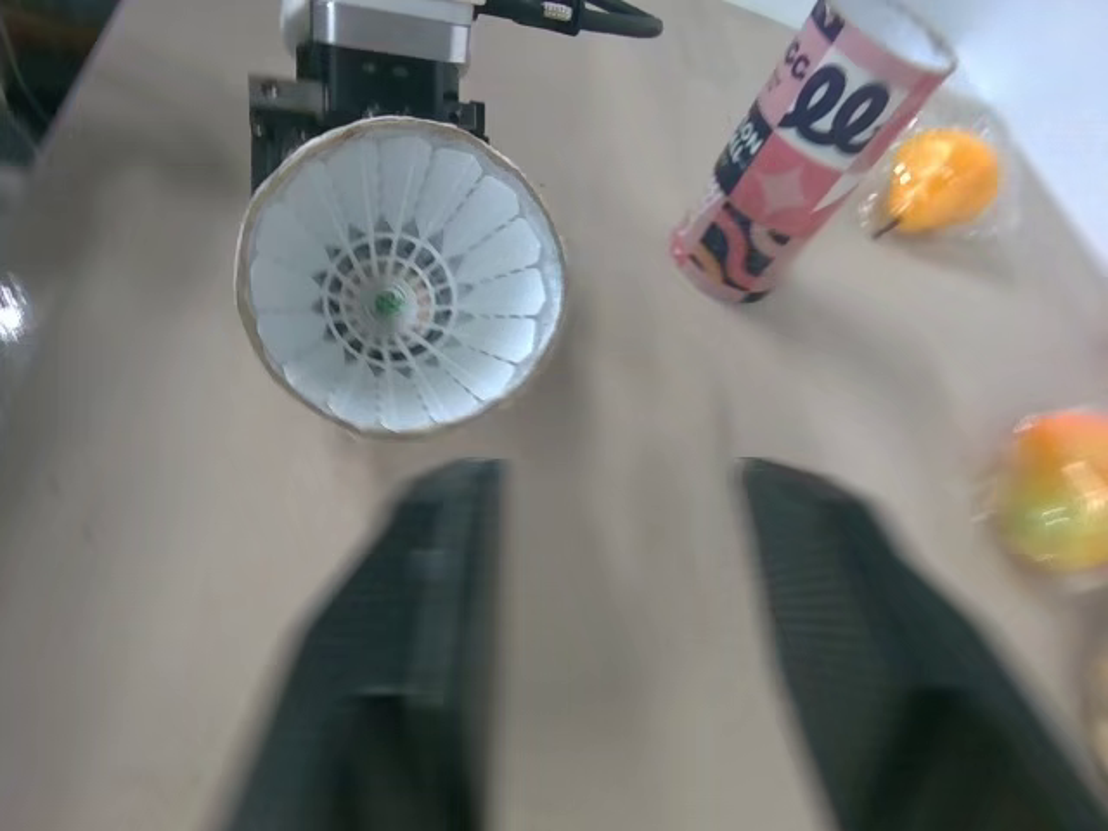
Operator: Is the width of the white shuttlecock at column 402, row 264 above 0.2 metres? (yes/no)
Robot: No.
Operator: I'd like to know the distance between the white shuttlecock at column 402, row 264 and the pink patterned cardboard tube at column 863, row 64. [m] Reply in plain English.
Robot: The segment joining the white shuttlecock at column 402, row 264 and the pink patterned cardboard tube at column 863, row 64 has a length of 0.210 metres.
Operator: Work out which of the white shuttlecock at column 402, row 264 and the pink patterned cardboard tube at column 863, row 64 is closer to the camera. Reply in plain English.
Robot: Comparing the white shuttlecock at column 402, row 264 with the pink patterned cardboard tube at column 863, row 64, the nearer to the camera is the white shuttlecock.
